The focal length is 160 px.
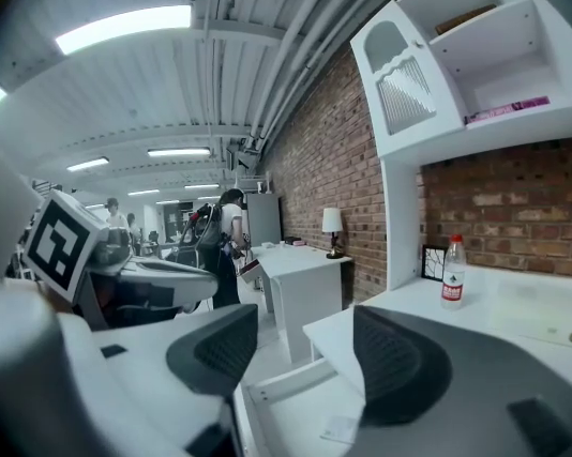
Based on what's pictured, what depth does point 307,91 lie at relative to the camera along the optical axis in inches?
57.75

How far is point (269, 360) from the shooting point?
1102 millimetres

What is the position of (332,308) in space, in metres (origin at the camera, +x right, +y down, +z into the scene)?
(0.346, 0.616, 1.119)

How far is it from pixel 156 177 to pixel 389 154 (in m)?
4.858

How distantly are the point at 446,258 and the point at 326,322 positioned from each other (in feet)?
1.324

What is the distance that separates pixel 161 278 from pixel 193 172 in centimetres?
444.8

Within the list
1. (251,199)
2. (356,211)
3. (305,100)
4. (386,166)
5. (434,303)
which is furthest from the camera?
(251,199)

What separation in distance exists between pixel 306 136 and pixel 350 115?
0.711 meters

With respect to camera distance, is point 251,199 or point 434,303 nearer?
point 434,303

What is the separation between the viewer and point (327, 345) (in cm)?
32.7

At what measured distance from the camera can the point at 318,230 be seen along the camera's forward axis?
5.235ft

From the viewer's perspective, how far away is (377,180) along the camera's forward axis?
2.823 feet

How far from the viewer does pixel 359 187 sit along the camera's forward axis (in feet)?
3.324

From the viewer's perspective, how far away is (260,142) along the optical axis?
2.723m

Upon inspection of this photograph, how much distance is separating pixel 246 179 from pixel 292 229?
1346mm

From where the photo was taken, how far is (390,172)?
19.75 inches

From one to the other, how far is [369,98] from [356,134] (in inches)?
21.11

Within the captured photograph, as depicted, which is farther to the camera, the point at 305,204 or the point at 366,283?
the point at 305,204

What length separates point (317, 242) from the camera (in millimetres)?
1649

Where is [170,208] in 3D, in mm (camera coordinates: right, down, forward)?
(-2707, -466, 3391)

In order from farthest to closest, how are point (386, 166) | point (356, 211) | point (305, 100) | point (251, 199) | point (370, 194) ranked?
point (251, 199) > point (305, 100) > point (356, 211) > point (370, 194) > point (386, 166)

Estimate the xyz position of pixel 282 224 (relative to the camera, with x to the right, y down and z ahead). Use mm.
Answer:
(-64, -72, 2702)

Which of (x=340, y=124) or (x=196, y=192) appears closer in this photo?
(x=340, y=124)
